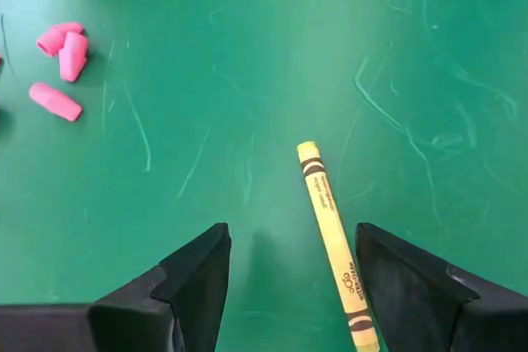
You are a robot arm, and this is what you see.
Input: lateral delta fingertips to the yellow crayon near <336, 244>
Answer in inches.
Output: In the left-right direction, the yellow crayon near <336, 244> is displaced from the claw by 0.7 inches to the right.
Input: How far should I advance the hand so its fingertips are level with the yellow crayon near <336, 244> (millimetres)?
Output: The approach depth from the fingertips to the yellow crayon near <336, 244> is about 10 millimetres.
